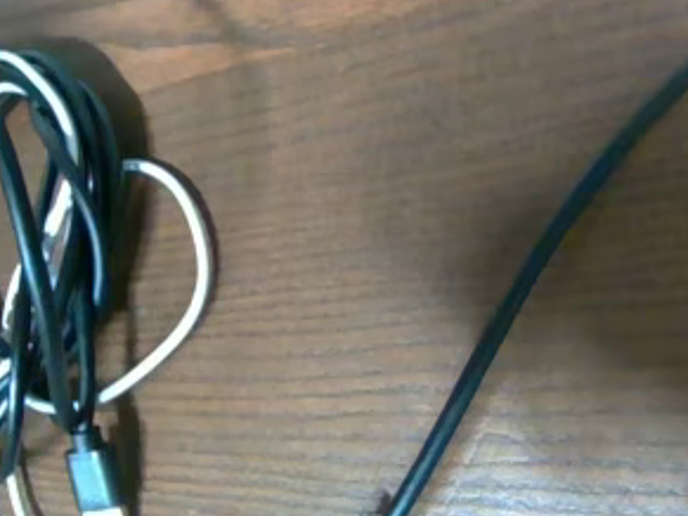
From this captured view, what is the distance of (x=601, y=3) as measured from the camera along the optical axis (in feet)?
0.558

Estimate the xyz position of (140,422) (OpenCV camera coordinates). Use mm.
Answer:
(-57, 46, 213)

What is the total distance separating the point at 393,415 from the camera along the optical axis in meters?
0.177

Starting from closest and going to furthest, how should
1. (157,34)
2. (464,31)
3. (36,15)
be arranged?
(464,31) → (157,34) → (36,15)

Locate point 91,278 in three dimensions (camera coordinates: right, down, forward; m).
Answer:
(-0.071, 0.006, 0.214)

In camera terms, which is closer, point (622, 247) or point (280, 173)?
point (622, 247)

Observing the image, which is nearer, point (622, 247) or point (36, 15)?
point (622, 247)

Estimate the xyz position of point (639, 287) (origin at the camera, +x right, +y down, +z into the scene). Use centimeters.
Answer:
(6.0, 0.6, 15.7)

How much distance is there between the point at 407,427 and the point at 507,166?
0.208ft

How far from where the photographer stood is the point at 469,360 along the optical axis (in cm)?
17.0

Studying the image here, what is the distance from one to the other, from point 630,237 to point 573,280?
0.57 inches

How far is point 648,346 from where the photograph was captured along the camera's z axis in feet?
0.505

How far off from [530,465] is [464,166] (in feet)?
0.224

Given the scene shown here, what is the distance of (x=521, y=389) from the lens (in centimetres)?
16.5

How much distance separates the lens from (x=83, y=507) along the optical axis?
20.8 cm

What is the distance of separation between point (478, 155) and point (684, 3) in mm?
53

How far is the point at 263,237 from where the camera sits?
203 millimetres

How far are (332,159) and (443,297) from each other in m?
0.047

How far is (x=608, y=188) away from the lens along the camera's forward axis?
0.163 meters

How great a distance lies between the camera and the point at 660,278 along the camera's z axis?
0.155 m

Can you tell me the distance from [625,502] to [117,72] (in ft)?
0.616

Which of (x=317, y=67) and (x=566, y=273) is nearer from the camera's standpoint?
(x=566, y=273)

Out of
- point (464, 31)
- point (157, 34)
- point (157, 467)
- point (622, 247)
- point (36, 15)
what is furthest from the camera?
point (36, 15)
